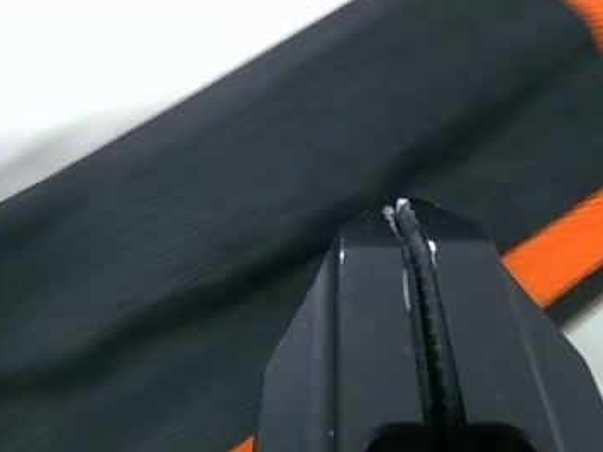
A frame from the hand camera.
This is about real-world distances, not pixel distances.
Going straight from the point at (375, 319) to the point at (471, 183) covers 2.0 inches.
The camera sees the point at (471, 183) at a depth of 4.3 inches.
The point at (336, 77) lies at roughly 4.7 inches from the camera.
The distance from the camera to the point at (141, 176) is 4.5 inches.
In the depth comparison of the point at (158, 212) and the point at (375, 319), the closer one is the point at (375, 319).
